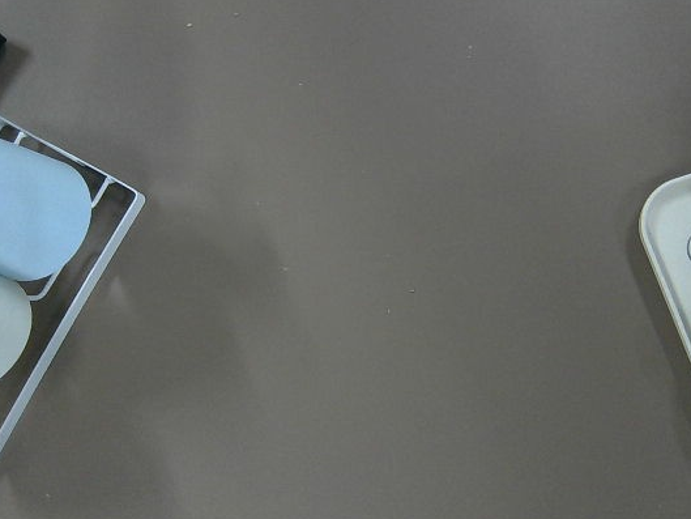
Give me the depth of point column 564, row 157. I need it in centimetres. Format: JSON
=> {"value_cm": 42.7}
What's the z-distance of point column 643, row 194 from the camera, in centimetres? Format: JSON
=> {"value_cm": 41.9}
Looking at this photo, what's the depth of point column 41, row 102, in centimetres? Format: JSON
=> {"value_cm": 46.2}
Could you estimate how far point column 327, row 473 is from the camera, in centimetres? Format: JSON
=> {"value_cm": 40.9}
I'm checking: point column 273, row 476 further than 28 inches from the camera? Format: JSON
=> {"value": false}
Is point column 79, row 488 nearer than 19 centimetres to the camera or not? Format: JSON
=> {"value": false}
